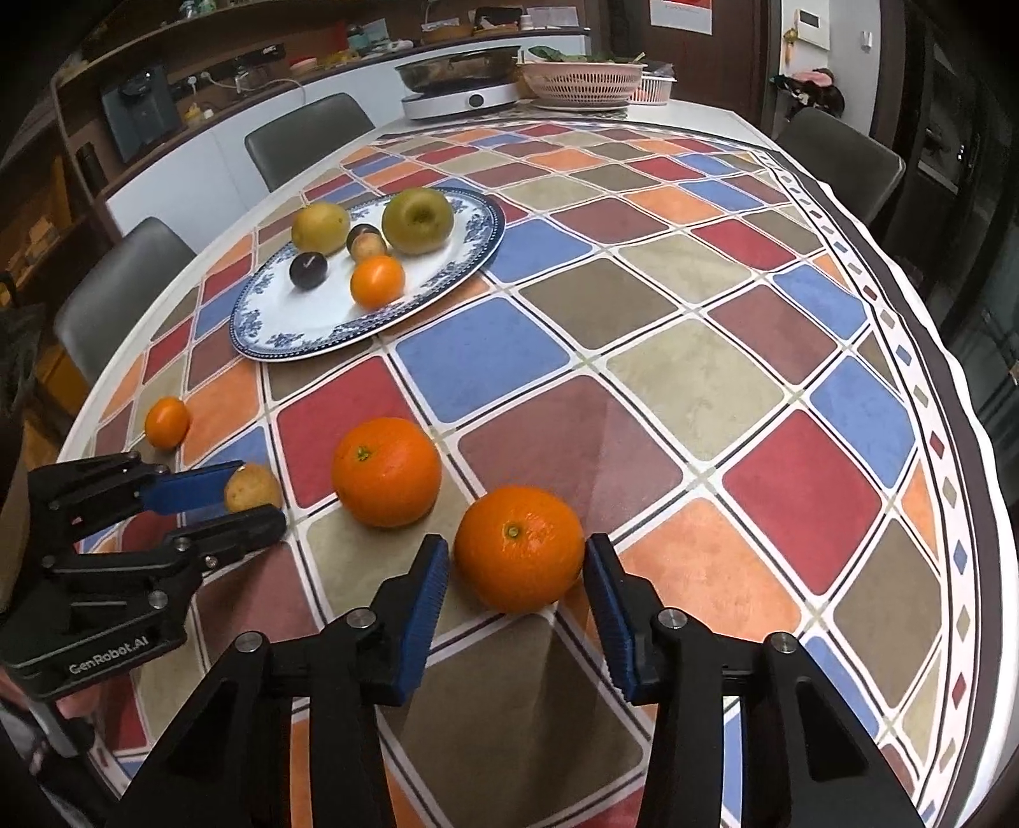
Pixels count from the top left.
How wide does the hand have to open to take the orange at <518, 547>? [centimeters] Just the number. 3.7
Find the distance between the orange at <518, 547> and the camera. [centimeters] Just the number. 10.4
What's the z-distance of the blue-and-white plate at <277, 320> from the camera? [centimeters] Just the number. 22.7
